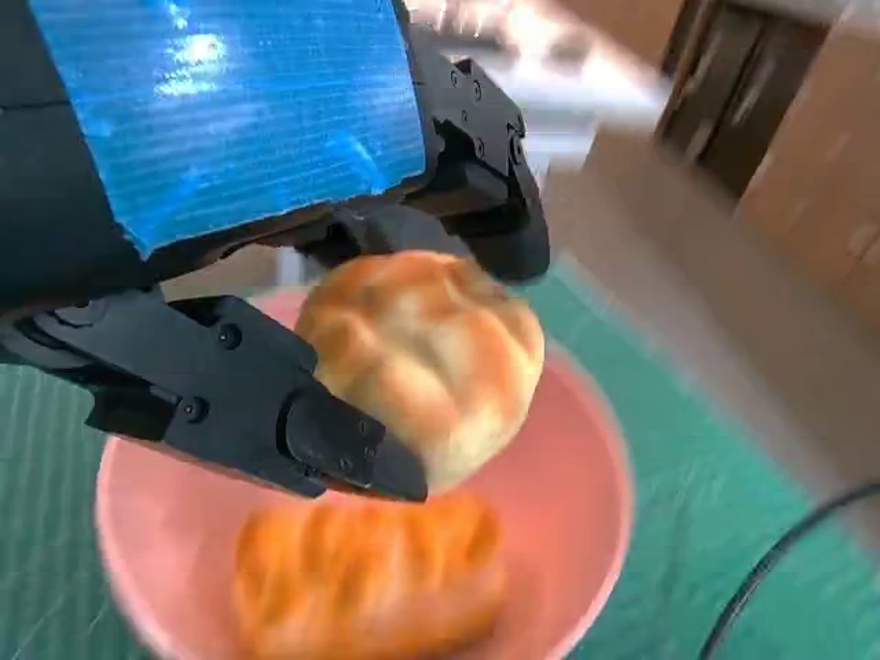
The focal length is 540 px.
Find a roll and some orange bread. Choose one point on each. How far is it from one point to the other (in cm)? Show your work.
Roll: pixel (428, 360), depth ≈ 13.5 cm
Orange bread: pixel (365, 579), depth ≈ 19.0 cm
Offset in the image plane ≈ 8.4 cm
Depth offset = 19.0 − 13.5 = 5.5 cm
Straight-line distance = √(offset in the image plane² + depth offset²) = √(8.4² + 5.5²) = 10.0 cm
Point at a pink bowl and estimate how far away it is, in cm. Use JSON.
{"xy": [591, 510], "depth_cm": 21.0}
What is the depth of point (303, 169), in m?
0.066
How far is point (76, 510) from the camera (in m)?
0.262
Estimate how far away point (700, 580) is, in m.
0.279
